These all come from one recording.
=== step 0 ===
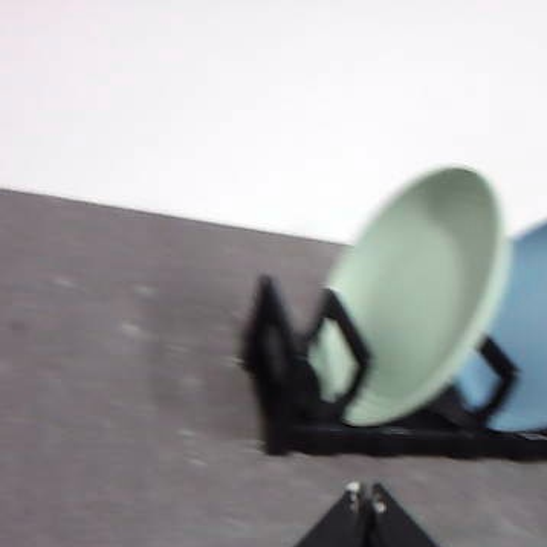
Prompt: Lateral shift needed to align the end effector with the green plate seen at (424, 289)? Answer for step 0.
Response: right 4.4 centimetres

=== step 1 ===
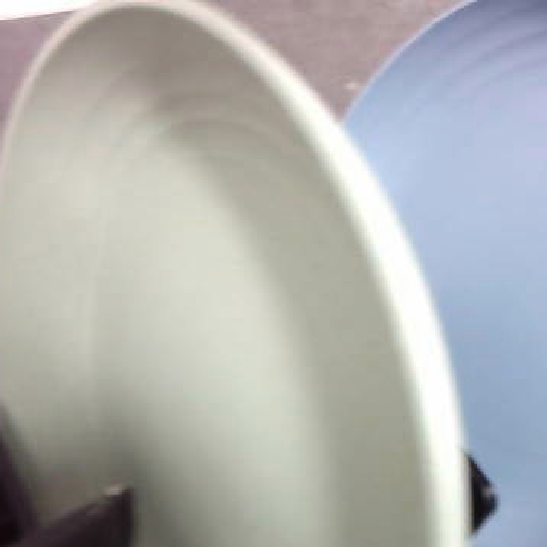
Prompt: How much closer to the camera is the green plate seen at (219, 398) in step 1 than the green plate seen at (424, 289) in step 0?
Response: 32.9 centimetres

